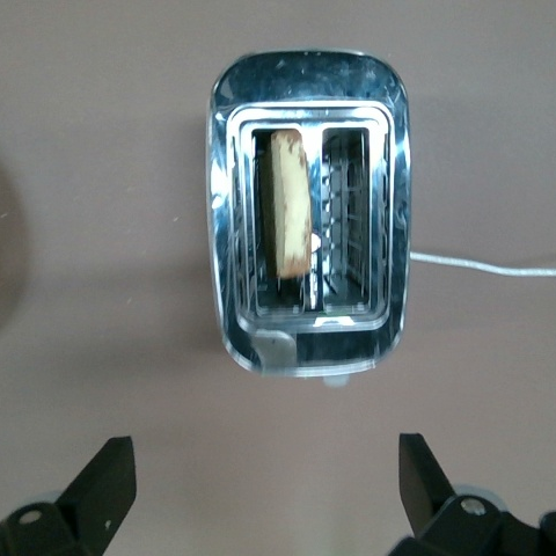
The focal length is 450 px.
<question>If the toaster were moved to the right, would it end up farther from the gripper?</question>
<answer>yes</answer>
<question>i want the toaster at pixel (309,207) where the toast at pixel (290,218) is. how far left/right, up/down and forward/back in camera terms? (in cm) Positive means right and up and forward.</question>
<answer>-1.3, -0.7, -0.2</answer>
